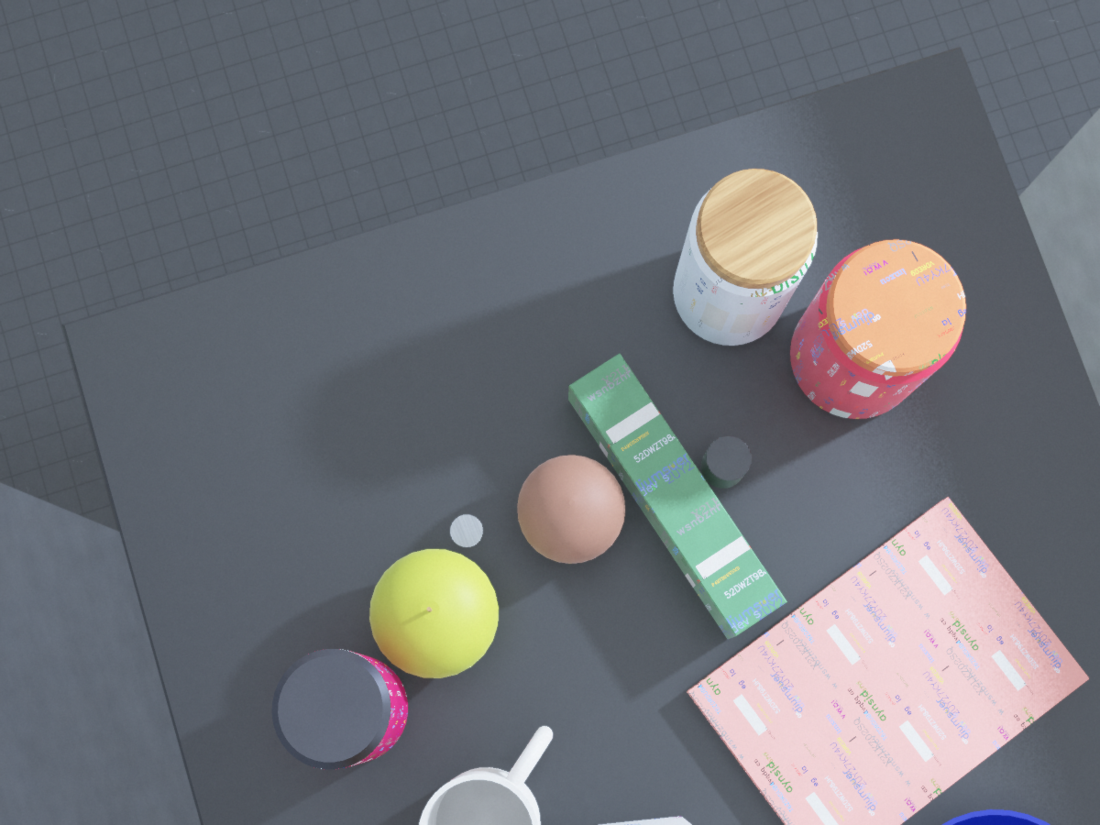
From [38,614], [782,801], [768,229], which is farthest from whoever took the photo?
[38,614]

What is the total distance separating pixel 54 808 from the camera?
1356 mm

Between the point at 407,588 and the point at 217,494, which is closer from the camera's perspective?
the point at 407,588

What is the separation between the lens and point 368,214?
2.048 metres

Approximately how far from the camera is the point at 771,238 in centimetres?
93.3

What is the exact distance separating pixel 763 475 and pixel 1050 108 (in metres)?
1.195

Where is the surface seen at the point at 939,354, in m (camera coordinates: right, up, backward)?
(0.218, 0.033, -0.935)

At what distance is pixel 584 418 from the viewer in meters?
1.054

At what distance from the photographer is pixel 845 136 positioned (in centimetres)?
110.5

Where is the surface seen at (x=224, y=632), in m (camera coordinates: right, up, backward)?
(-0.205, -0.139, -1.047)

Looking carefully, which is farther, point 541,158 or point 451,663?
point 541,158

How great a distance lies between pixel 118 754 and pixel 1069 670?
94.9 centimetres

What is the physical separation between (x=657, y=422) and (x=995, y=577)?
0.233 metres

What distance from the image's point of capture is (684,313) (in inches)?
41.72

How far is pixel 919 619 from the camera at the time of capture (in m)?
1.035

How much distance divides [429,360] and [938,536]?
342 mm

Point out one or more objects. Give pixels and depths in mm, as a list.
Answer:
- can (338, 709): 919 mm
- ball (571, 509): 994 mm

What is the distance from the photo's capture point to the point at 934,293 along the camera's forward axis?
941 mm
